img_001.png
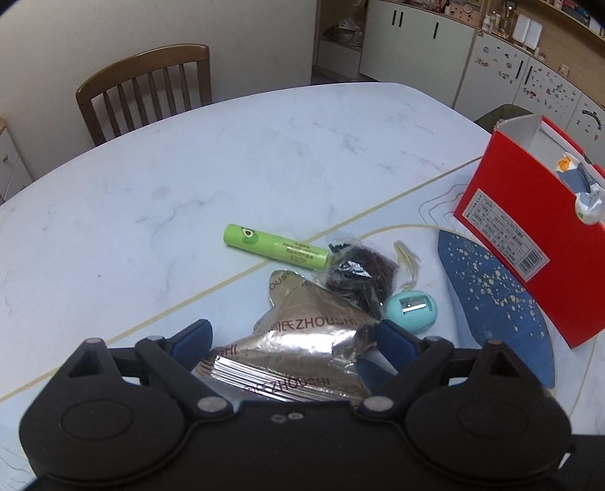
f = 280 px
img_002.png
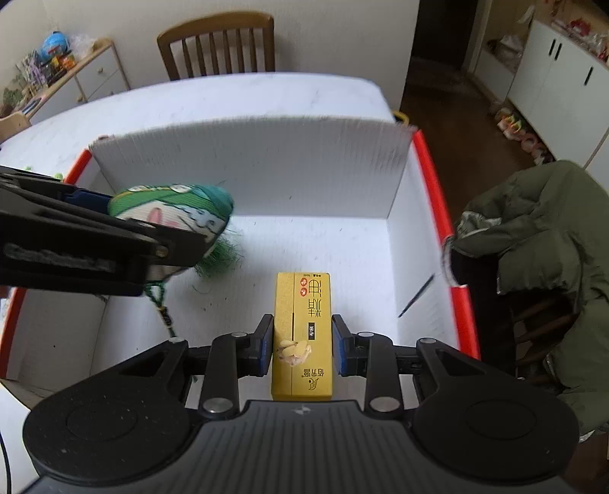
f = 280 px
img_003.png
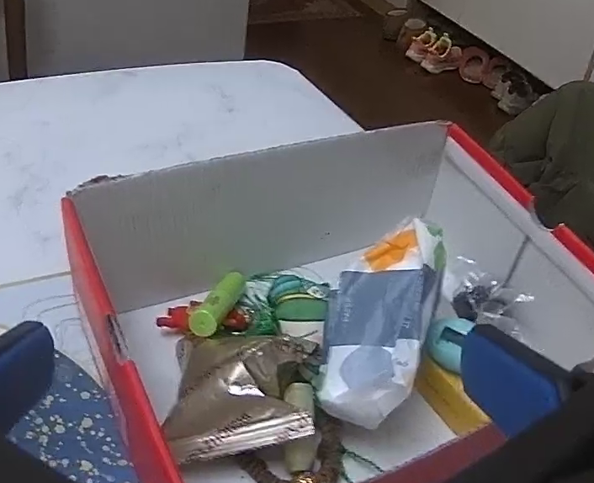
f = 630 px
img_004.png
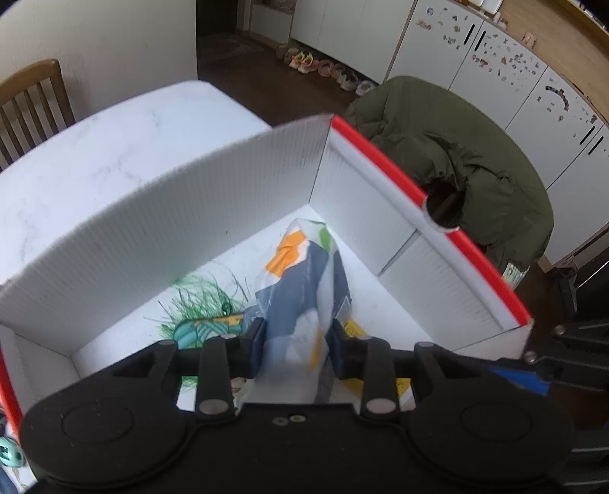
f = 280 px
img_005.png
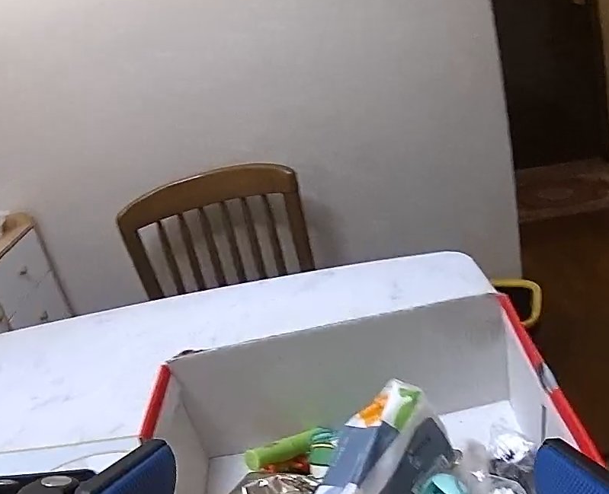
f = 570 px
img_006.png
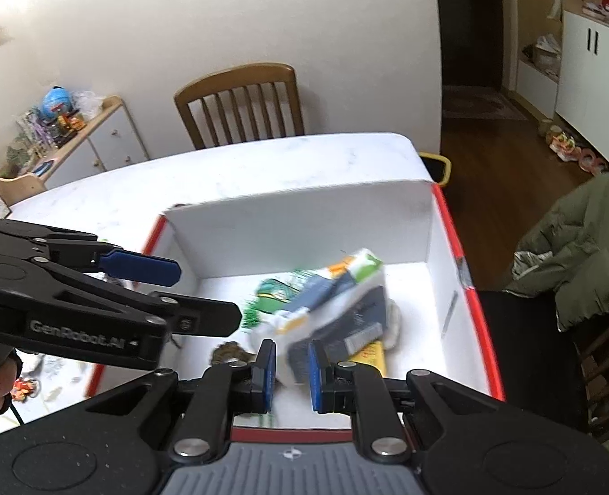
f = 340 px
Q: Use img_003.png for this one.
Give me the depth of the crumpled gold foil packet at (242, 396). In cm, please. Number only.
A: 32.1
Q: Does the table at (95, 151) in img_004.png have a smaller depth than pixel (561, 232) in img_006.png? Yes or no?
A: yes
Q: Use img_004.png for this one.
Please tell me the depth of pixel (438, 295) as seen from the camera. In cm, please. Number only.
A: 20.3
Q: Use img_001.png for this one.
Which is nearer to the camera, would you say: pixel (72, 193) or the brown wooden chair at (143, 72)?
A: pixel (72, 193)
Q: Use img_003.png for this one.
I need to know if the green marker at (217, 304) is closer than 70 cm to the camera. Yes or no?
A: yes
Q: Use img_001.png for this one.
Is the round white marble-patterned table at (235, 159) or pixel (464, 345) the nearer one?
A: pixel (464, 345)
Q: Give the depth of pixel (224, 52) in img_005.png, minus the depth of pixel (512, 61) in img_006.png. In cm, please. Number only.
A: -80.8
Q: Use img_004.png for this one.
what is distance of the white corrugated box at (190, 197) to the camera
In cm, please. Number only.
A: 16.7
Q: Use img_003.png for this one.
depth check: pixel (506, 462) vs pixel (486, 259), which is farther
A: pixel (486, 259)
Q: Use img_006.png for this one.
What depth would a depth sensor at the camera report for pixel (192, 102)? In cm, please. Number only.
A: 113.9
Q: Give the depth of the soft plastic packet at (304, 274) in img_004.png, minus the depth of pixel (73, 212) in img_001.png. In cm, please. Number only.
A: -9.9
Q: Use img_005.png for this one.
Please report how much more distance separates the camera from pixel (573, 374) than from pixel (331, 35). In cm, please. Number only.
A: 21.3
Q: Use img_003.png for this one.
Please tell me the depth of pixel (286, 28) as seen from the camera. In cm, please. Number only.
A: 262.1
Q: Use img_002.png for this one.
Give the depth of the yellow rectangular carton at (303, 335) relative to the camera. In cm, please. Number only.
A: 12.9
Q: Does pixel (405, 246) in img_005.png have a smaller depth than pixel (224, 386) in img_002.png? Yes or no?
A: no
